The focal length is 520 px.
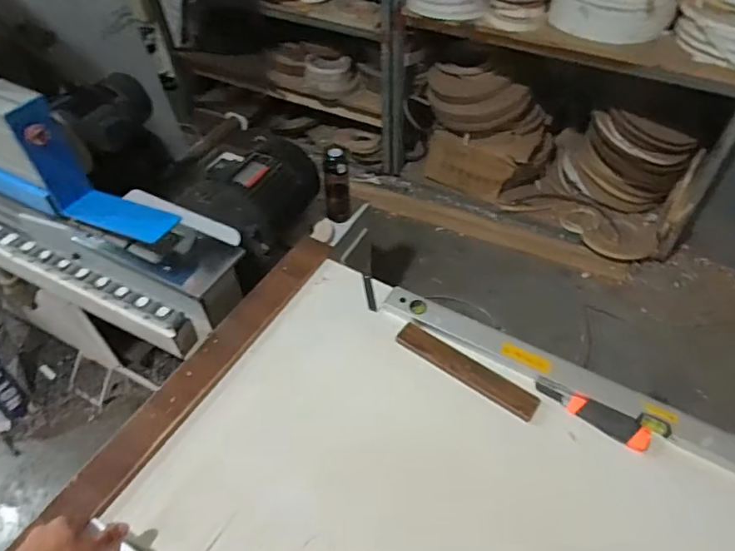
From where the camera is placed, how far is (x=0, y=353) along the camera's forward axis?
159.6cm

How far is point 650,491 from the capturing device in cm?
77.8

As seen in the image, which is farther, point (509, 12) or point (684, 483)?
point (509, 12)

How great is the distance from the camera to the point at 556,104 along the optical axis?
2.242 metres

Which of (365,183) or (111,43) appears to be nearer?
(111,43)

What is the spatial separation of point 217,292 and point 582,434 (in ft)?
2.308

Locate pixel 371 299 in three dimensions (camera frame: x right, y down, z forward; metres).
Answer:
(0.009, 0.045, 0.986)

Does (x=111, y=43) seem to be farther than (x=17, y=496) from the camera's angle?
No

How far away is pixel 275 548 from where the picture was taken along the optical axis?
72.0cm

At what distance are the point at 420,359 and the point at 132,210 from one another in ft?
2.008

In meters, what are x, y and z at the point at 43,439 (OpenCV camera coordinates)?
(-1.010, 0.514, 1.652)

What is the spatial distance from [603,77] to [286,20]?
139.2 centimetres

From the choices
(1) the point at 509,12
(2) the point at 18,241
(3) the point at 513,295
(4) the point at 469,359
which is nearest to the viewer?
(4) the point at 469,359

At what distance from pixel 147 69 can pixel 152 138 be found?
1.000 ft

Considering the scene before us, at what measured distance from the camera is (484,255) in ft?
6.954

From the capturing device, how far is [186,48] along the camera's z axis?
8.418 ft

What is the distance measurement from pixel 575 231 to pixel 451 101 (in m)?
0.737

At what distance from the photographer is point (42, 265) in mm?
983

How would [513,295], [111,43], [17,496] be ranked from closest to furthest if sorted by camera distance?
1. [111,43]
2. [17,496]
3. [513,295]

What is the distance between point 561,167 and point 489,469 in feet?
5.698

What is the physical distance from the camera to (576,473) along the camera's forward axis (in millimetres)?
802

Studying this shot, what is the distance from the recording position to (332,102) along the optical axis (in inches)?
93.07

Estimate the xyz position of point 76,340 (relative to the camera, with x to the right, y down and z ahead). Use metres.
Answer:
(-0.966, 0.214, 1.753)
